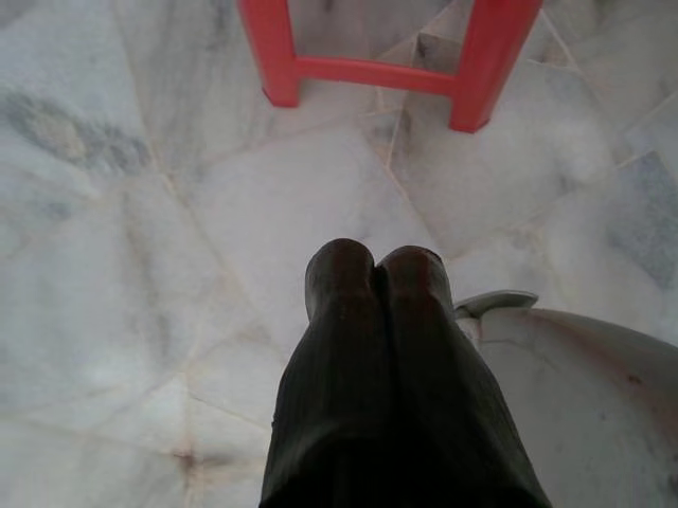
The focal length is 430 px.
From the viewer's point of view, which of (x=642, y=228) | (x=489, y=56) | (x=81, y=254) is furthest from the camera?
(x=81, y=254)

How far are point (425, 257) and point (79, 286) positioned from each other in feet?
2.466

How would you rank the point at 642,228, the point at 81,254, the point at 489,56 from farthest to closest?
the point at 81,254, the point at 642,228, the point at 489,56

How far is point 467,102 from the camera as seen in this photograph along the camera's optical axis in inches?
21.61

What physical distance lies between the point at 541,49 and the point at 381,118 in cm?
26.2

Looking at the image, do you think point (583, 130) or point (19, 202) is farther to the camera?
point (19, 202)

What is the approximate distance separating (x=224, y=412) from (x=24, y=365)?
0.344 m

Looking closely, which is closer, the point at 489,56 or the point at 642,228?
the point at 489,56

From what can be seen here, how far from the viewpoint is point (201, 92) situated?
67.5 centimetres

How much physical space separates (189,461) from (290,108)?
580 mm

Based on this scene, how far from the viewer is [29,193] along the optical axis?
0.699m

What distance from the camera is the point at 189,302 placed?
0.678 meters

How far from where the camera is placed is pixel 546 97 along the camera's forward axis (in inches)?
25.24

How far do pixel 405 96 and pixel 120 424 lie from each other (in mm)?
688

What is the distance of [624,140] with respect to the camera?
633 mm

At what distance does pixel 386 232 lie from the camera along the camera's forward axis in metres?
0.657

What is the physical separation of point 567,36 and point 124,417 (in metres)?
0.909

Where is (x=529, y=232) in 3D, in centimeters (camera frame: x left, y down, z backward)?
(-28.3, -3.3, -64.4)

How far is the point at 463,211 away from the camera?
650 mm

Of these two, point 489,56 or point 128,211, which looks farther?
point 128,211

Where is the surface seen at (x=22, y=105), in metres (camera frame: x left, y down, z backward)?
(0.523, -0.245, -0.700)

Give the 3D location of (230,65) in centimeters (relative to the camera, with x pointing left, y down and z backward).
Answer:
(17.4, -29.8, -67.2)

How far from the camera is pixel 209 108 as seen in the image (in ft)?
2.212
